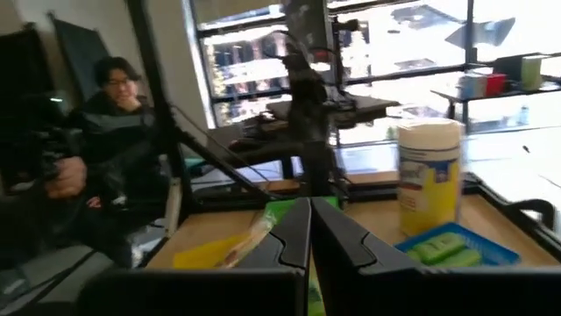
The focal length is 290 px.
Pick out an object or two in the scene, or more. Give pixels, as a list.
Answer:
- person (104, 114)

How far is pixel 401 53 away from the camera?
3.178m

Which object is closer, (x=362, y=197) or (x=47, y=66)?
(x=362, y=197)

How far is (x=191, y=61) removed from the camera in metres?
3.238

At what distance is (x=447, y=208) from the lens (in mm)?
486

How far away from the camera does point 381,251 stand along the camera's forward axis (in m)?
0.064

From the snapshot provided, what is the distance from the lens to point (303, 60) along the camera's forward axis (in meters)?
0.544

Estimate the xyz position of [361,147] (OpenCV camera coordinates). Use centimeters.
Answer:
(93.1, -12.0, 347.9)

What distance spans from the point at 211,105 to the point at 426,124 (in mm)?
3378

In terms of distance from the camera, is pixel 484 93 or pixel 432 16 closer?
pixel 484 93

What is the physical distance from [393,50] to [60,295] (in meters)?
3.647

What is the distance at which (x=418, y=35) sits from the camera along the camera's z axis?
3099 mm

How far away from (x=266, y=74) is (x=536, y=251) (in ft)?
10.533

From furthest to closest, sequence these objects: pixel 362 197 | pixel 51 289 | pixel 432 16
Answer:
pixel 432 16 > pixel 51 289 > pixel 362 197

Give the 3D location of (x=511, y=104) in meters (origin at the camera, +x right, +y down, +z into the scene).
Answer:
(2.433, -0.577, 3.023)

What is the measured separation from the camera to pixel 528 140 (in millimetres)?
2916

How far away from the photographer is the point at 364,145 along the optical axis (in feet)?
11.225

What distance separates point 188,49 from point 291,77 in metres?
3.071
